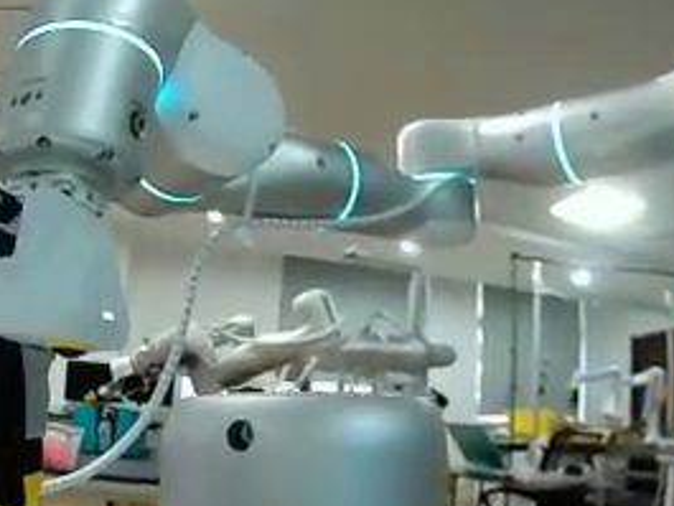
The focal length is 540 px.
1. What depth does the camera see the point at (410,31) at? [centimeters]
Close to 240.8 centimeters.
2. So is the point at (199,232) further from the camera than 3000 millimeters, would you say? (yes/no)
yes
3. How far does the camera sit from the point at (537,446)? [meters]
I'd say 4.024 meters.
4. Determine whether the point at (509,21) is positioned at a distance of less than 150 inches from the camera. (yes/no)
yes
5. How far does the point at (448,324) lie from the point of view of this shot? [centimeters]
Roughly 572.3 centimeters from the viewpoint.
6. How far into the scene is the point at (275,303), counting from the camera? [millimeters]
The camera is 5052 millimeters from the point at (275,303).
